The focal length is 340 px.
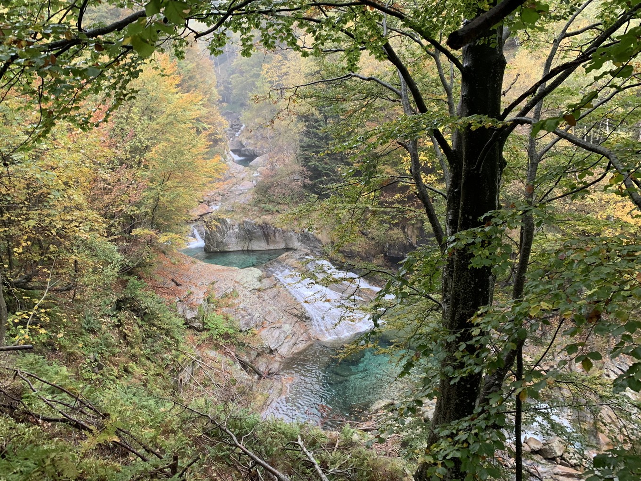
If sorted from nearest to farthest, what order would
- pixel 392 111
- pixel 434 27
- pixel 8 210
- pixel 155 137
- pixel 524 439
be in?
pixel 434 27
pixel 8 210
pixel 524 439
pixel 155 137
pixel 392 111

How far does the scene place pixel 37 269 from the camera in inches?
252

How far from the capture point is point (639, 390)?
4.69 feet

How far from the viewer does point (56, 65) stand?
183 centimetres

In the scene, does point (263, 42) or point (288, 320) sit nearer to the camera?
point (263, 42)

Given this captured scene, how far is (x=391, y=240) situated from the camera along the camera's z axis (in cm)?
1798

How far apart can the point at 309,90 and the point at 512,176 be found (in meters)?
3.31

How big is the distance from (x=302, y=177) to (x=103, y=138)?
13194 millimetres

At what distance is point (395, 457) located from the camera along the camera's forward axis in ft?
21.9

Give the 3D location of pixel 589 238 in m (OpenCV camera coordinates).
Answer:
(1.78, -0.02, 2.34)

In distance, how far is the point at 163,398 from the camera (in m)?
5.90

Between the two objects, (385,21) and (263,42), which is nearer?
(263,42)

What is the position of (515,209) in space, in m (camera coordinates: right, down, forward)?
(1.31, -0.21, 2.36)

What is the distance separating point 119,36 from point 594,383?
6.30 meters

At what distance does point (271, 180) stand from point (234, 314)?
12.0m

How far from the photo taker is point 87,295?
7.31m

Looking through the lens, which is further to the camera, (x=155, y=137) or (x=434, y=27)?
(x=155, y=137)

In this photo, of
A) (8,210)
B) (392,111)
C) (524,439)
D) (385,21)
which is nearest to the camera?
(385,21)

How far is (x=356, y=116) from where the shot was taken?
571 cm

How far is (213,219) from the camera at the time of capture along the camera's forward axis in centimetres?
1768

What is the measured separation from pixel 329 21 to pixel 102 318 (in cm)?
763

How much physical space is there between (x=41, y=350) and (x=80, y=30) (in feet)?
20.0

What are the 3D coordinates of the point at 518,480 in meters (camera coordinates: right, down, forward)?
(1.97, 2.39, 3.59)
